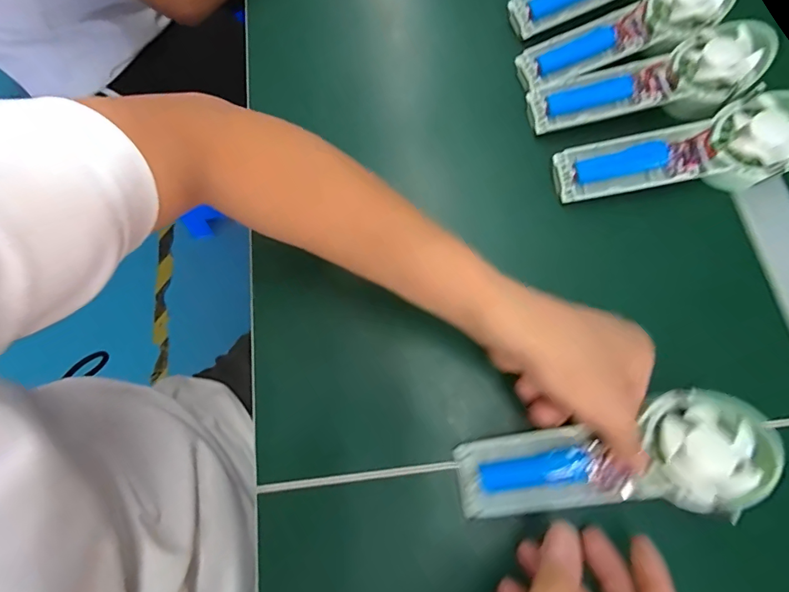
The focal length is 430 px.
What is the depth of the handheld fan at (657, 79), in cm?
35.9
